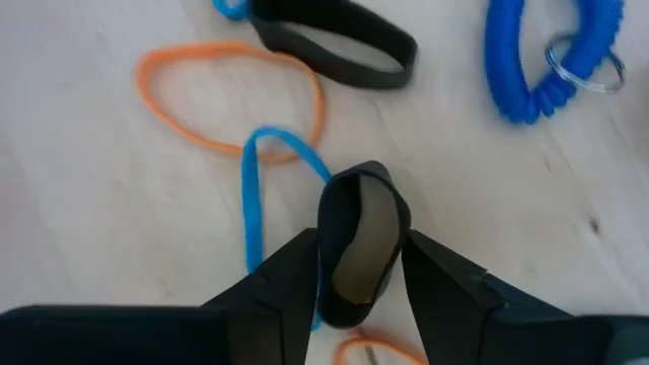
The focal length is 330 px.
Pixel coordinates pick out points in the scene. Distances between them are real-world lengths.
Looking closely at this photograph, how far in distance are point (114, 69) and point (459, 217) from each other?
0.472 ft

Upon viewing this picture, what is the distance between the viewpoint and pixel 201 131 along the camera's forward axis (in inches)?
4.92

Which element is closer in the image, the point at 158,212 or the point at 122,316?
the point at 122,316

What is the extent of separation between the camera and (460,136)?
112 millimetres

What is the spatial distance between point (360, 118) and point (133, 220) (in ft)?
0.320

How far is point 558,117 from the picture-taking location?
0.352 feet

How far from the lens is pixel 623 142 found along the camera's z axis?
10.5 centimetres

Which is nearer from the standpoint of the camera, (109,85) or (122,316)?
(122,316)

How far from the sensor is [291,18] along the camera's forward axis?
0.111m

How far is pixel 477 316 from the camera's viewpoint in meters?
0.062

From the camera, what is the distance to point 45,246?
0.135 m

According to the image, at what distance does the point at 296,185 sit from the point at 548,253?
0.290 feet

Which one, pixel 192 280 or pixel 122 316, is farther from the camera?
pixel 192 280

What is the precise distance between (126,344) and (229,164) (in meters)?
0.092

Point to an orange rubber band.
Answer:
[228,96]

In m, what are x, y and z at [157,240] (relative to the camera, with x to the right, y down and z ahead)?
(-0.067, 0.022, 0.128)

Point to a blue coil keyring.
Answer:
(553, 55)

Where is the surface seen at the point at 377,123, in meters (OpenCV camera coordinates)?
(0.018, -0.022, 0.116)

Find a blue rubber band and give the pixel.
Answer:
(255, 204)

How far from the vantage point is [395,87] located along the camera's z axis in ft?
0.360
